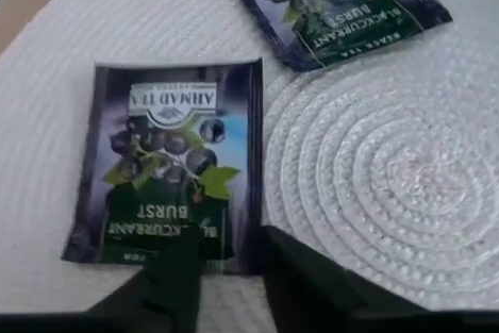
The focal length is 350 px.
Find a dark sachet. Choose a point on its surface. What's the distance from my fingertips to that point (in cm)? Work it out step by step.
Where the fingertips would meet: at (236, 239), depth ≈ 10.9 cm
Dark sachet: at (170, 180), depth ≈ 9.9 cm
Forward = object depth − fingertip depth = 9.9 − 10.9 = -1.0 cm
Right of the fingertips ≈ -2.0 cm
Down from the fingertips ≈ -1.9 cm
Straight-line distance = √(forward² + right² + down²) = √((-1.0)² + (-2.0)² + (-1.9)²) = 2.9 cm
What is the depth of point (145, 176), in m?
0.100
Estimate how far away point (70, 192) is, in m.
0.106
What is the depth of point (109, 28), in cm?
12.3
